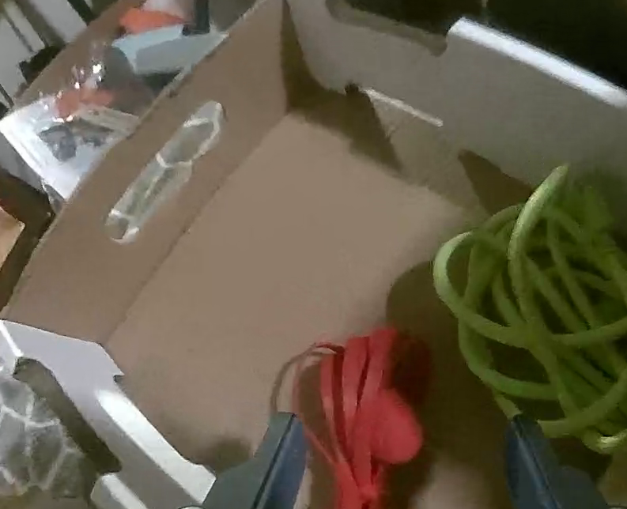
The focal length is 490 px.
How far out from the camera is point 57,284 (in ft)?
0.556

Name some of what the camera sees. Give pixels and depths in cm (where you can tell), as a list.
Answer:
- red cable (374,418)
- green cable (594,315)
- cardboard box (263,205): 20.7 cm

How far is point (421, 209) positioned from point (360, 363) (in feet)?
0.235

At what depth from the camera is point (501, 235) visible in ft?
0.498

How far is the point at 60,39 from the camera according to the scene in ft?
2.725

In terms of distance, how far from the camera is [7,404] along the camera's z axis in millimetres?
212

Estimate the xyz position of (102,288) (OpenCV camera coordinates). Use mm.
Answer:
(-88, 12, 190)

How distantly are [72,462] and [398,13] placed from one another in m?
0.427

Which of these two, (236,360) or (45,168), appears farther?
(45,168)

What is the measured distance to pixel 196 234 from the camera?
0.211m

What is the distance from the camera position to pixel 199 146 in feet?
0.708

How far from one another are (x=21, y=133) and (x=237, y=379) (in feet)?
1.640

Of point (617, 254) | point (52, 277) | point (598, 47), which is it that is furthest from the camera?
point (598, 47)

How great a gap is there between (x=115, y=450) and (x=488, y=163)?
17.2 cm

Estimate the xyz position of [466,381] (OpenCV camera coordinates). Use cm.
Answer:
(5.2, 4.3, 15.6)

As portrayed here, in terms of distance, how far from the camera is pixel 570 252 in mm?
143

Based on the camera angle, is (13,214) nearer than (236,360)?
No

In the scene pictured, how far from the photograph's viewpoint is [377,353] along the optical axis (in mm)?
142
